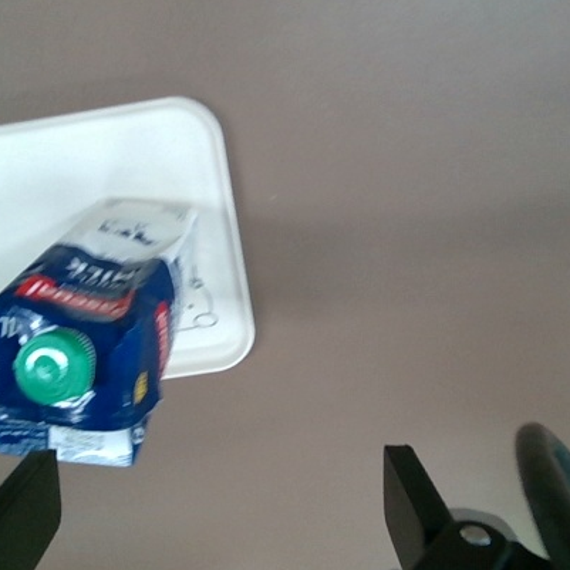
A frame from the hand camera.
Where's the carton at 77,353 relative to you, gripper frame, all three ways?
0.067m left / 0.009m up / 0.076m forward

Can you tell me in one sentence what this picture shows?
A blue and white carton with a green cap lies partly on a white tray on a plain brownish-grey surface, with black gripper fingers at the bottom edge.

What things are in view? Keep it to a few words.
Carton, white tray, black gripper fingers

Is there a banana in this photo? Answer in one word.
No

